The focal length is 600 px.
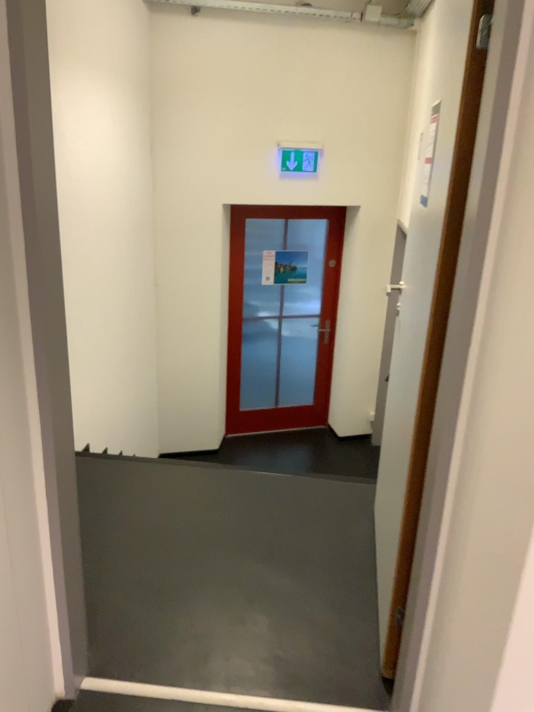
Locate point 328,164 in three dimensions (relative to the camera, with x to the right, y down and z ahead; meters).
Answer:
(0.48, -1.43, 4.64)

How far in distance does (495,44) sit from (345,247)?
12.7 feet

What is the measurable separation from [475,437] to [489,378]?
0.15 metres

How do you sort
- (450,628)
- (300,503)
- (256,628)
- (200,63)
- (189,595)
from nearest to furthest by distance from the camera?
(450,628) → (256,628) → (189,595) → (300,503) → (200,63)

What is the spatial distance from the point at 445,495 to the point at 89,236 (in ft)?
8.49

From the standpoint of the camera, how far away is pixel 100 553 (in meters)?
2.29

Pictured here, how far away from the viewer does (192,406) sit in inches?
194

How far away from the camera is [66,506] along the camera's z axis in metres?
1.54

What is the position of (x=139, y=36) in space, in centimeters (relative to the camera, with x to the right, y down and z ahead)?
(-81, -200, 383)

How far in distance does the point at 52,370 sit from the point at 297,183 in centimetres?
354

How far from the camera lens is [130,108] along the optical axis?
12.4 feet

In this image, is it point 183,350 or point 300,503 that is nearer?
point 300,503

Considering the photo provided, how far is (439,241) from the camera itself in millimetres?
1433

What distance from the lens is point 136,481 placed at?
280 cm

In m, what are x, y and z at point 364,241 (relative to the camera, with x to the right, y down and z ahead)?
(0.82, -0.88, 4.96)

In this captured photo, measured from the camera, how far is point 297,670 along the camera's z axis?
1.80m

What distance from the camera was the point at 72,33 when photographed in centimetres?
267

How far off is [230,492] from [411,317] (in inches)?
50.9

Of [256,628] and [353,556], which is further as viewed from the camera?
[353,556]

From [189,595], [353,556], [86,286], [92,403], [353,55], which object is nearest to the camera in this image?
[189,595]

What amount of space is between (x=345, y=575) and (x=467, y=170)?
1547 millimetres

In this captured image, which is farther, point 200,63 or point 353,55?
point 353,55

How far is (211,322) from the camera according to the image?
15.7 feet
